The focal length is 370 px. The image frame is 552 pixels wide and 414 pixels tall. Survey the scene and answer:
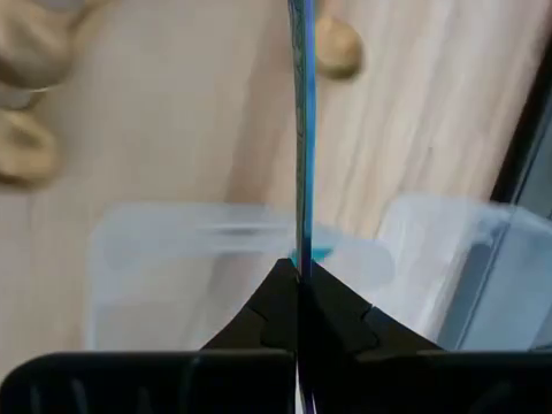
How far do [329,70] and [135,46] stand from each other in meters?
0.102

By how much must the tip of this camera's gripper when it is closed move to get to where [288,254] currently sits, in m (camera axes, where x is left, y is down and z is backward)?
(0.000, 0.013, -0.144)

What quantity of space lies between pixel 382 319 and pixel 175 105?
0.507 ft

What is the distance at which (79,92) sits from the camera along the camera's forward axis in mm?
164

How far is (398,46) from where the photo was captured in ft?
0.824

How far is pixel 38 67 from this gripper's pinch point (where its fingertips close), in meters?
0.120

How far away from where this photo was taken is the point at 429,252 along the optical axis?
0.338m

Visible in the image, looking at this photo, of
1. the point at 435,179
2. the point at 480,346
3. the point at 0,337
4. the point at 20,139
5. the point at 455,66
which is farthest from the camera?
the point at 480,346

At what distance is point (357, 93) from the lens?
245 mm

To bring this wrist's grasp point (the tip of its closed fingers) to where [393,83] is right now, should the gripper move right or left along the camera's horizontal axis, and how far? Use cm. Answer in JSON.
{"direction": "right", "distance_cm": 7.3}

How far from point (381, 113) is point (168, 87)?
0.485 feet

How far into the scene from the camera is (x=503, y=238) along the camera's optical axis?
350 millimetres

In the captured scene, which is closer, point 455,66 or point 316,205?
point 316,205

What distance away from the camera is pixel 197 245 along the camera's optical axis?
0.709 feet

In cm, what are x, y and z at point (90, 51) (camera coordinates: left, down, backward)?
(8.2, -6.8, -16.2)

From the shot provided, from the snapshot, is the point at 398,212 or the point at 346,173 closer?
the point at 346,173

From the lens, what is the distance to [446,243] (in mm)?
348

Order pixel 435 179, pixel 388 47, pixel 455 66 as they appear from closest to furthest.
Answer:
pixel 388 47 → pixel 455 66 → pixel 435 179

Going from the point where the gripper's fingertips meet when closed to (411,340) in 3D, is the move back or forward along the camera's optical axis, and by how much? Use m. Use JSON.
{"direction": "back", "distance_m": 0.046}

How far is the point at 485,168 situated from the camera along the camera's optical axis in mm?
345

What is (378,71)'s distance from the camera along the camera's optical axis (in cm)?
24.9

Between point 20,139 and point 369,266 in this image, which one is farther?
point 369,266

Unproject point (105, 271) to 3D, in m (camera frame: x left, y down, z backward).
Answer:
(0.089, 0.034, -0.192)

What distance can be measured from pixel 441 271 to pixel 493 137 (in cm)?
13.1

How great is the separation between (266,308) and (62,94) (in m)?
0.144

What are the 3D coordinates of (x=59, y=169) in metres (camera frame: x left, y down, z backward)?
(0.099, -0.017, -0.168)

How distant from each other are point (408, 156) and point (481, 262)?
0.511 ft
